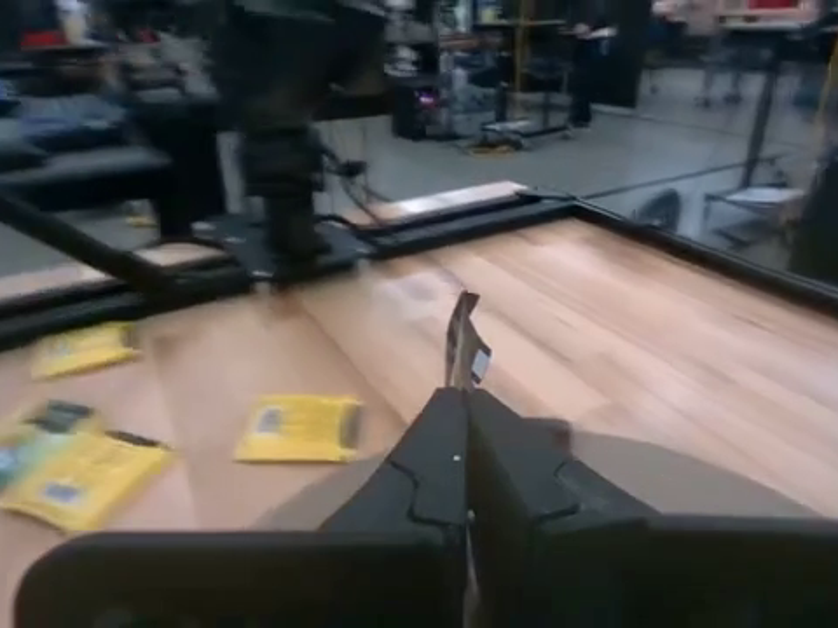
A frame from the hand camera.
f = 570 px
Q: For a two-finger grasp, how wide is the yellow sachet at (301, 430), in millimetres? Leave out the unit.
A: 74
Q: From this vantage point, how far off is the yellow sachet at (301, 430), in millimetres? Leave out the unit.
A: 368
